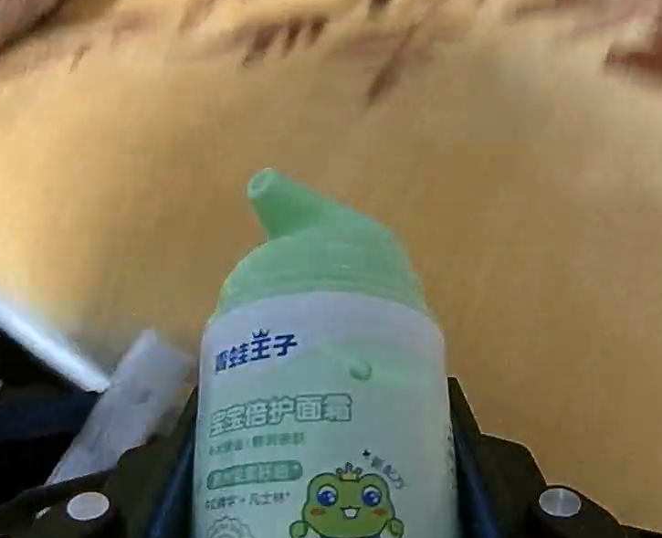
farther from viewpoint the surface at (x=562, y=231) vs the green-capped plastic cream bottle at (x=326, y=469): the surface at (x=562, y=231)
straight-line distance the surface at (x=284, y=59) to the green-capped plastic cream bottle at (x=326, y=469): 28 cm
the surface at (x=620, y=89) depth from viewpoint: 27 cm
farther target (the surface at (x=11, y=189), the surface at (x=205, y=523)): the surface at (x=11, y=189)
front-most of the surface at (x=63, y=241), the surface at (x=284, y=59): the surface at (x=63, y=241)
the surface at (x=163, y=267) distance from viewpoint: 21 cm
